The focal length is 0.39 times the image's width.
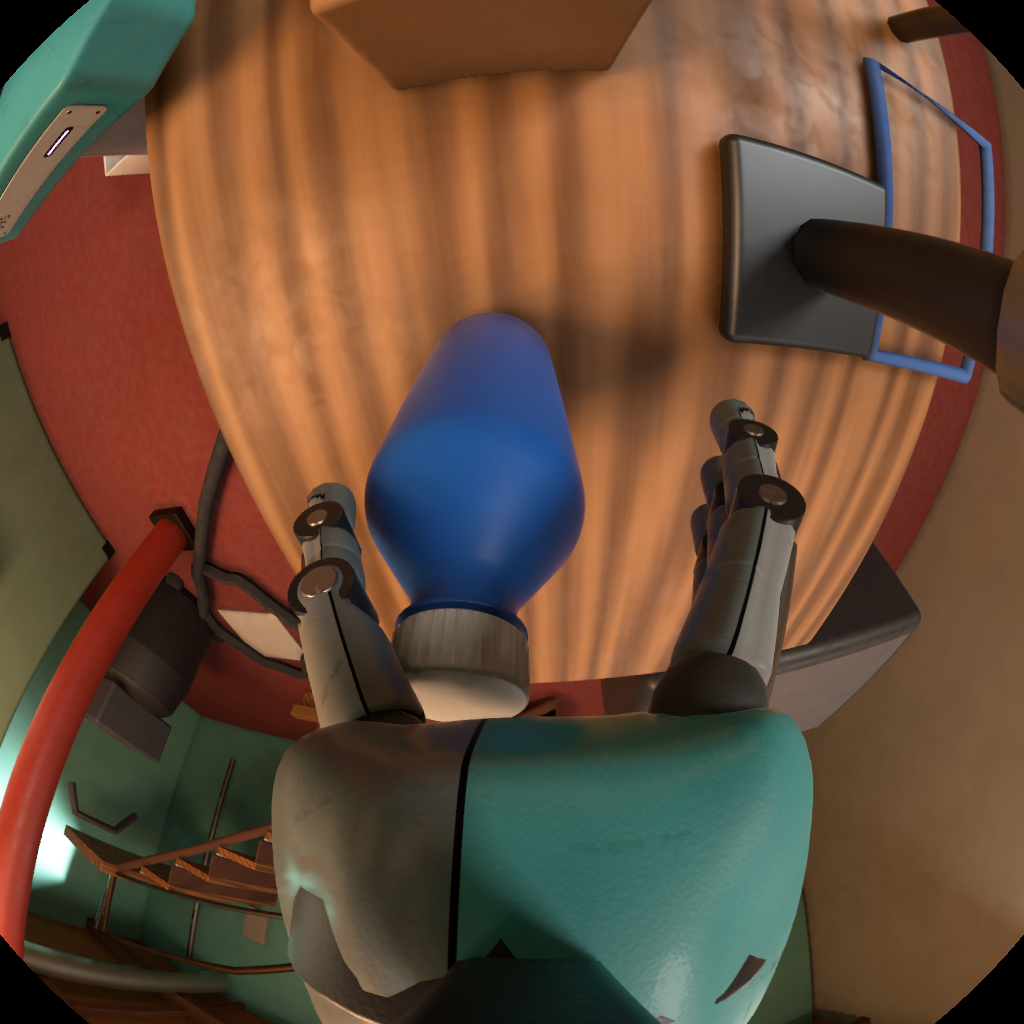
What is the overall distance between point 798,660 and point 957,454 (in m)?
1.821

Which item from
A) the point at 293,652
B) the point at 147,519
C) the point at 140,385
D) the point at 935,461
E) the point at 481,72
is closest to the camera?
the point at 481,72

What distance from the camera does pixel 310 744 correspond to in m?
0.040

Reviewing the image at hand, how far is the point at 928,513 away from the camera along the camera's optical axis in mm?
1282

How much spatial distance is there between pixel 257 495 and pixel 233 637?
2260 mm

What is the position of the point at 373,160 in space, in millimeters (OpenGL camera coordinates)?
(-84, 214, -167)

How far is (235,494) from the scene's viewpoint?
129.9cm

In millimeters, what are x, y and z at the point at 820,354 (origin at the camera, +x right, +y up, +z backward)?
(242, 123, -231)

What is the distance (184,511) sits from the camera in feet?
4.435

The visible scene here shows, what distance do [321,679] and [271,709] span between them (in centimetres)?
372.5

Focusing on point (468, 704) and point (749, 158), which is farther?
point (749, 158)

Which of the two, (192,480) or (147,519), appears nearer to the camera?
(192,480)

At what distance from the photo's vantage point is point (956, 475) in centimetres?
106.6

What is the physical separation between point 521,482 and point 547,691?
2283mm

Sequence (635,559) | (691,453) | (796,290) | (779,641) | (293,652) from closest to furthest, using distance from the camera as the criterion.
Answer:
(779,641) → (796,290) → (691,453) → (635,559) → (293,652)

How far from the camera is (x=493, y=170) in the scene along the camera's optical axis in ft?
0.576

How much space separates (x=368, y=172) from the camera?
172 mm

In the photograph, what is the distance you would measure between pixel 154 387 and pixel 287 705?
259.7 centimetres

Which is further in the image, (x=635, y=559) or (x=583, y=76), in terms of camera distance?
(x=635, y=559)

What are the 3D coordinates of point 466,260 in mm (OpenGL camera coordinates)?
(-28, 155, -212)

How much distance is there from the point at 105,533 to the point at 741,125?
2901 millimetres

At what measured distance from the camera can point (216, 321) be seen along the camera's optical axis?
0.735ft

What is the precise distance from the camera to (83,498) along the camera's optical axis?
1324 millimetres
